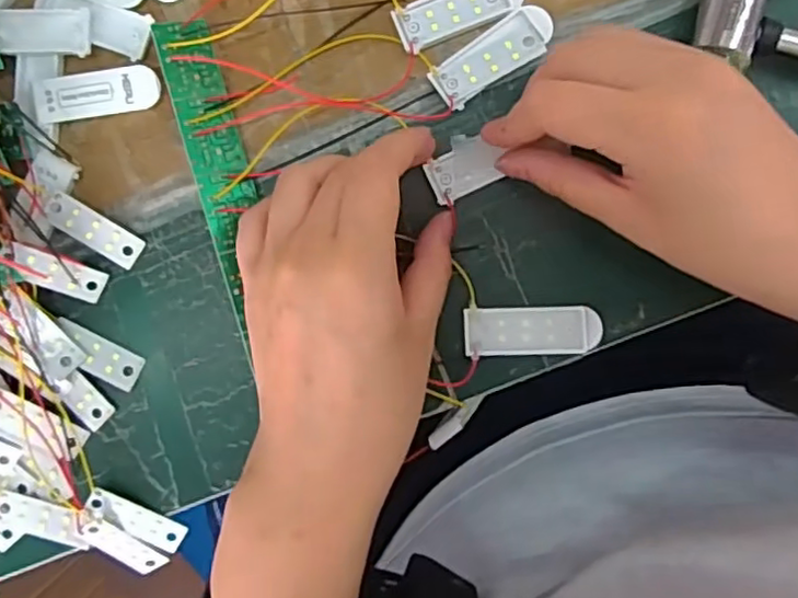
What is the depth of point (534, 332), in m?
0.287
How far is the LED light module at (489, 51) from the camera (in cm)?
29.6
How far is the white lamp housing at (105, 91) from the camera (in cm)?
30.7
